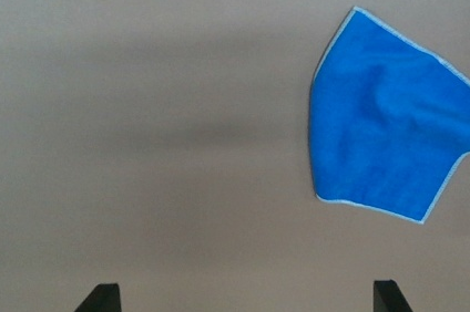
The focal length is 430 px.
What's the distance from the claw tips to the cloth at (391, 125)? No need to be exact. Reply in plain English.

The distance from the fingertips to the cloth at (391, 125) is 40 centimeters.

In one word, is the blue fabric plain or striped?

Plain

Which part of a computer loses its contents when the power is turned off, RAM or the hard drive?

RAM

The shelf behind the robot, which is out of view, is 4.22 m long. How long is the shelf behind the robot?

4.22 m

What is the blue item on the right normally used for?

It is normally used for wiping or cleaning surfaces.

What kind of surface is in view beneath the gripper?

It is a smooth, plain, greyish-beige flat surface.

